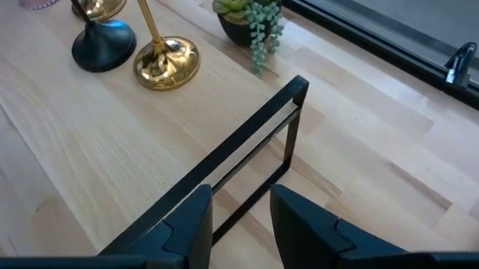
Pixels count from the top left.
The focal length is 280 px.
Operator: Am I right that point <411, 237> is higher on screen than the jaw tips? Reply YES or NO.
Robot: NO
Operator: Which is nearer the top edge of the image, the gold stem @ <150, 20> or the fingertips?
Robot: the gold stem @ <150, 20>
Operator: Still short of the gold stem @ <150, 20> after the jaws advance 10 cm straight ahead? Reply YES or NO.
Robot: YES
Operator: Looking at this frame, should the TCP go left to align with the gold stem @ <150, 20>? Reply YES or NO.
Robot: YES
